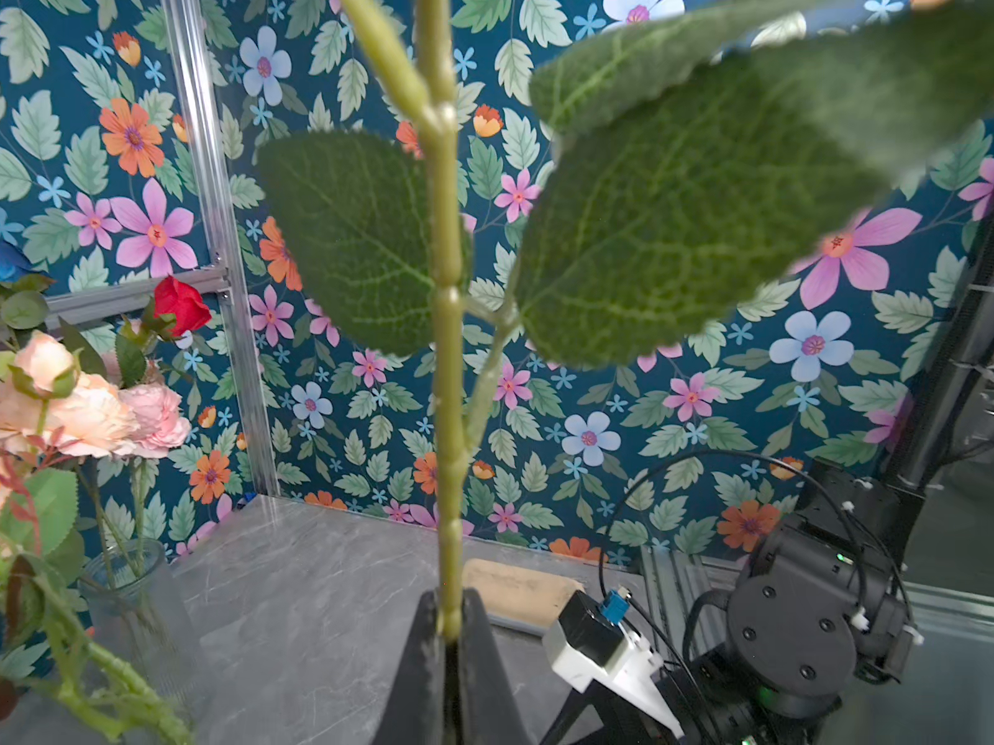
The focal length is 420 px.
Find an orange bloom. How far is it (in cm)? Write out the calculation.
Location: (132, 138)
Edges: (110, 154), (150, 124)
Span in the image = √((150 - 110)² + (154 - 124)²) = 50 px
Real span ≈ 7.0 cm
Distance from the camera = focal length × real span / span in the image = 420 × 7.0 / 50 = 58.8 cm
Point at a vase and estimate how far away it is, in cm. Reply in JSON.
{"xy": [144, 629], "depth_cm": 41.5}
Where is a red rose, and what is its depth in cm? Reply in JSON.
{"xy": [177, 298], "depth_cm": 43.5}
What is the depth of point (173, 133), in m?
0.622
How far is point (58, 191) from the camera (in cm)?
49.1
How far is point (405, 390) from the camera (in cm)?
72.3
